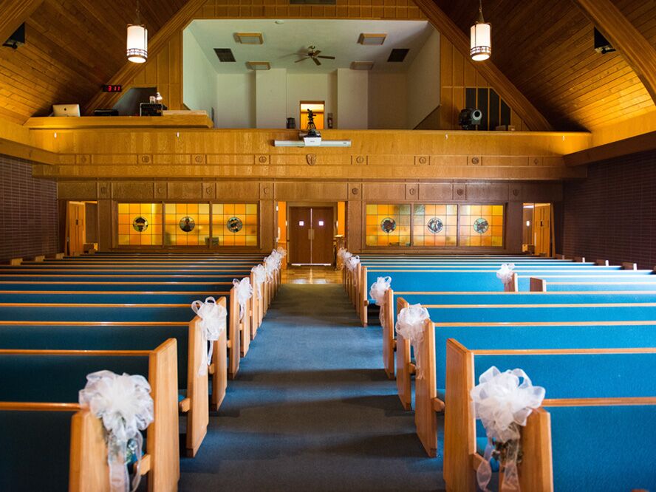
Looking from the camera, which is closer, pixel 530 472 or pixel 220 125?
pixel 530 472

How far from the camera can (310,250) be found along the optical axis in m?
14.9

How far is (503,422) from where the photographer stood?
1.49 metres

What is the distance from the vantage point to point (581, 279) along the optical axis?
5223 mm

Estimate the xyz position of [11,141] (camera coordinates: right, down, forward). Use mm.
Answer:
(-5466, -1804, 7900)

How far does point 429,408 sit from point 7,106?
30.7 ft

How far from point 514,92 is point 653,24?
4.20m

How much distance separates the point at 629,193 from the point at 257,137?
7.13 meters

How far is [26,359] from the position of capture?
2.18 metres

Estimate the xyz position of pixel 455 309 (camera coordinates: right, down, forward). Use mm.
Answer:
(914, 454, 3374)

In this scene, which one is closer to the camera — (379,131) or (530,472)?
(530,472)

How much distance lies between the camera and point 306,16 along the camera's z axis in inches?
409

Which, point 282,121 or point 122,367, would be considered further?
point 282,121

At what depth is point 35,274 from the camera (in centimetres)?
550

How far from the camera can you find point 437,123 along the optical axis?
424 inches

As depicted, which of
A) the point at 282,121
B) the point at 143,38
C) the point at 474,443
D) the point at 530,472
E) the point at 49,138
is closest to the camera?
the point at 530,472

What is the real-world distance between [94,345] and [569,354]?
2.54m

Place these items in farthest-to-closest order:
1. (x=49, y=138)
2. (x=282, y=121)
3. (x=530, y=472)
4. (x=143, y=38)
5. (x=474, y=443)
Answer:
(x=282, y=121) > (x=49, y=138) > (x=143, y=38) > (x=474, y=443) > (x=530, y=472)

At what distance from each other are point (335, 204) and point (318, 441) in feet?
38.3

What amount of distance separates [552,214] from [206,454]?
10256 millimetres

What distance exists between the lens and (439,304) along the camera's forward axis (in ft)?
12.1

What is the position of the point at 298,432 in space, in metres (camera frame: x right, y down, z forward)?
(-0.18, 1.16, 2.90)

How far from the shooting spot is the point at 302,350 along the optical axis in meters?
4.74
